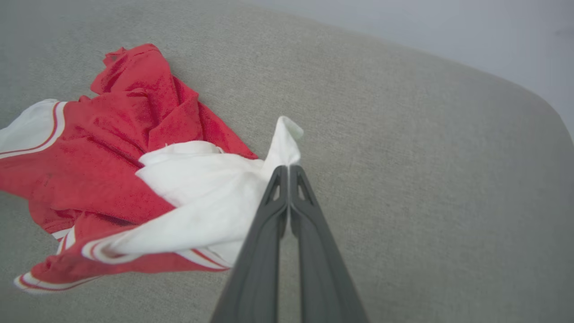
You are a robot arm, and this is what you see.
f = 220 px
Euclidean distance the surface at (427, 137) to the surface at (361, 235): 146 mm.
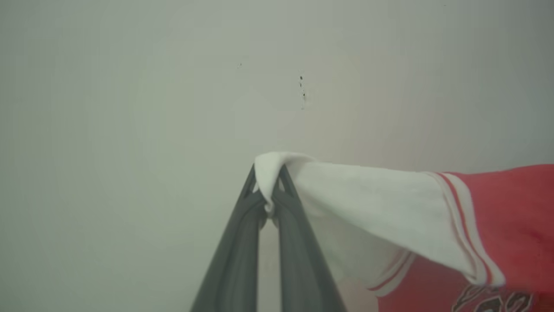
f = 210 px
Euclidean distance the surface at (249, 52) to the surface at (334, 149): 189 mm.
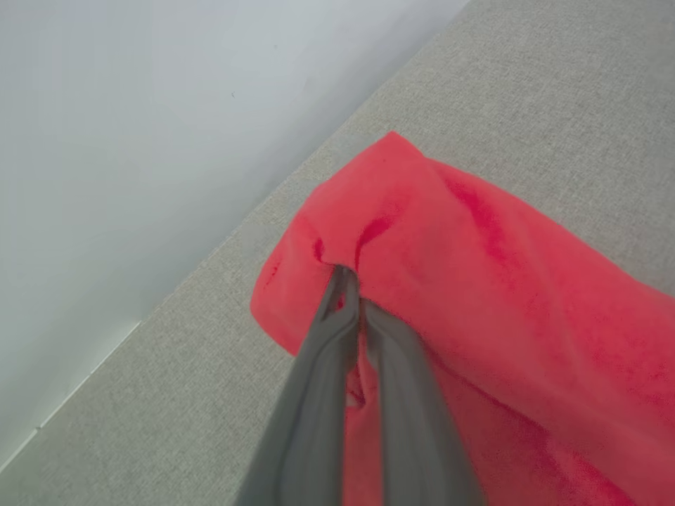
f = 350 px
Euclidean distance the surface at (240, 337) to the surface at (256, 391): 35 mm.
